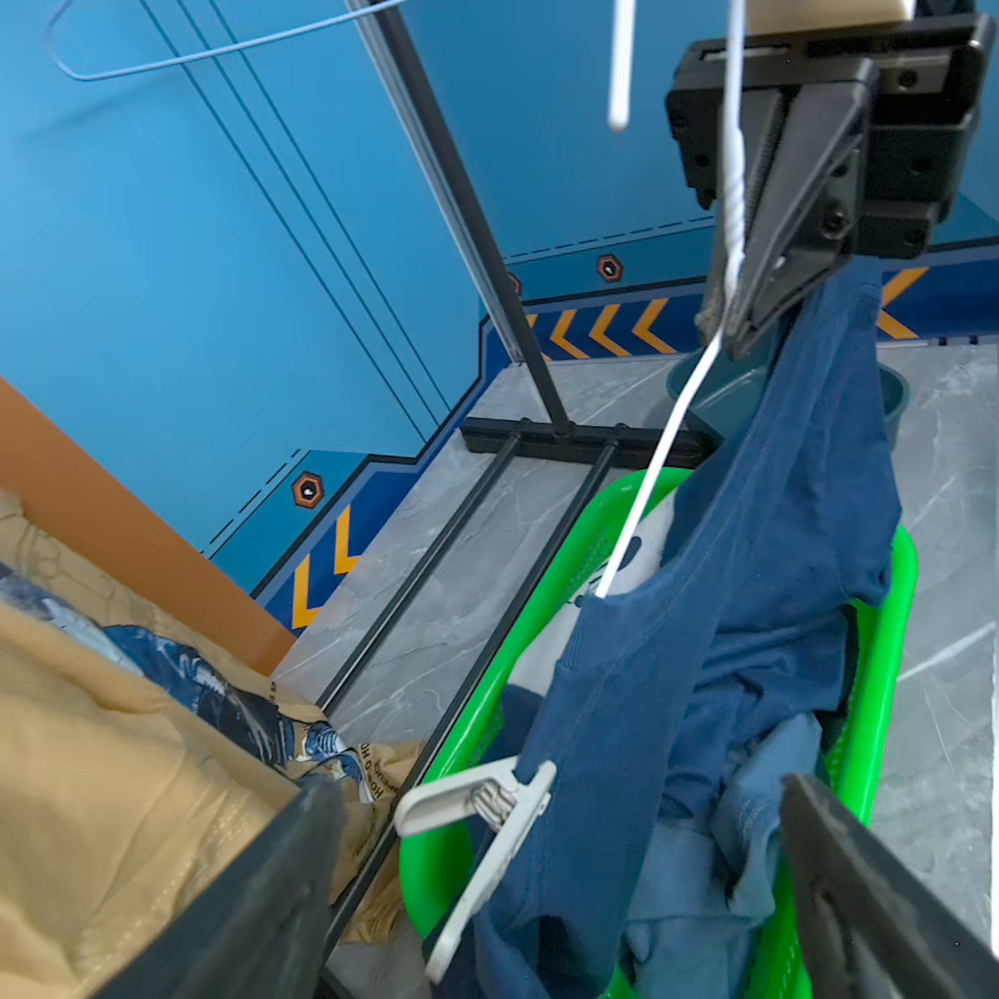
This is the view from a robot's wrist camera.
The green basket at pixel (435, 855): offset from the fingertips, in the hand frame?
Answer: 8.6 centimetres left, 28.1 centimetres down, 16.6 centimetres forward.
Is the white clothespin at pixel (485, 792) leftward or rightward of the gripper?
Answer: Left.
Give me the depth of the white clothespin at pixel (485, 792).
Answer: 17.0 centimetres.
